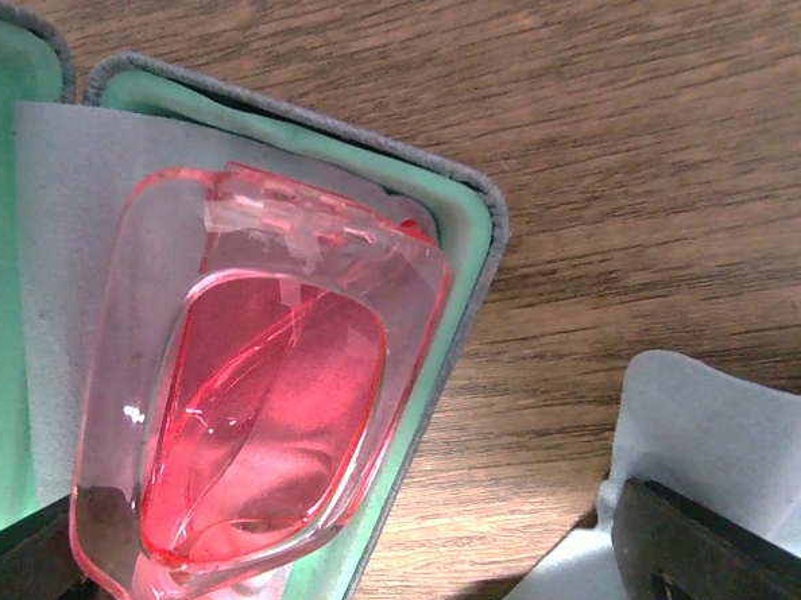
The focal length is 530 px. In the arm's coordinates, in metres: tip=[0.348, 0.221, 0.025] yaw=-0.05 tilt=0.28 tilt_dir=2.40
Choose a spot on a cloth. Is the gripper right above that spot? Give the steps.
Cloth: at (712, 434)
Where the gripper would land: (375, 513)
Offset right in the image ≈ 0.055 m
Offset up in the image ≈ 0.018 m
Image right, in the arm's axes = (cos(yaw), sin(yaw)) = (cos(-0.05), sin(-0.05)) = (0.999, -0.050)
Image up, in the arm's axes = (-sin(yaw), cos(yaw)) = (0.050, 0.999)
Move = offset right · image right + offset up · image up = 0.055 · (0.999, -0.050) + 0.018 · (0.050, 0.999) = (0.056, 0.015) m
New position = tip + move = (0.348, 0.221) + (0.056, 0.015) = (0.404, 0.236) m
Distance to move = √(0.056² + 0.015²) = 0.058 m
Lined up (within 0.02 m)? 0.058 ≥ 0.02, so no
